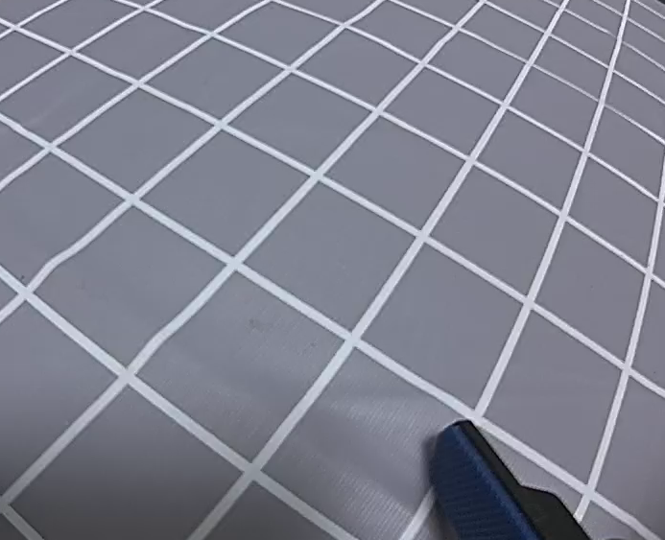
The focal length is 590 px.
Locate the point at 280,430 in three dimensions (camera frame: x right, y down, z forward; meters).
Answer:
(-0.010, 0.033, 0.117)

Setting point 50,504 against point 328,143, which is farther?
point 328,143

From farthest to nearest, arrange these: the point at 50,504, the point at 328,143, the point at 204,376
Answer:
the point at 328,143, the point at 204,376, the point at 50,504

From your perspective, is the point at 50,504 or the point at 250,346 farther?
the point at 250,346

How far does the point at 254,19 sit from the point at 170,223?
10.5cm

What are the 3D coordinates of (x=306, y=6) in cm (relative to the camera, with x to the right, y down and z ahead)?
(-0.6, -10.4, 21.9)

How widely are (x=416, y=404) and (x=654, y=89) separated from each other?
20.9cm

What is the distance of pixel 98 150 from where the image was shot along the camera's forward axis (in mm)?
154

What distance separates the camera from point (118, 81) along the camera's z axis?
0.174 m

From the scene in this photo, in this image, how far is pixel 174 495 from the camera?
0.343 ft

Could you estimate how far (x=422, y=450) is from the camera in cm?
12.0

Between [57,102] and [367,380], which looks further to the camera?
[57,102]

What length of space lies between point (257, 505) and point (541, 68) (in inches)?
7.87

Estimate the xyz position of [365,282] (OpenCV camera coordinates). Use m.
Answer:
(0.008, 0.003, 0.143)

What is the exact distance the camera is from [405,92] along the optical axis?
0.194m

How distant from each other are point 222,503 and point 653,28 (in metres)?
0.331

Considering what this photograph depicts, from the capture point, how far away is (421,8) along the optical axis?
0.235 metres

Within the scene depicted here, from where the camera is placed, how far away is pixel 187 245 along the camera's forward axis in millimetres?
140

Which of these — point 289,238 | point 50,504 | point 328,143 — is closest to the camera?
point 50,504

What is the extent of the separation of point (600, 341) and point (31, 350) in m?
0.142

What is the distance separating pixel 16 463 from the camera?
10.0 cm

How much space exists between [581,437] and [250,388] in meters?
0.080

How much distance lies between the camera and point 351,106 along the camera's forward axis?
0.184m
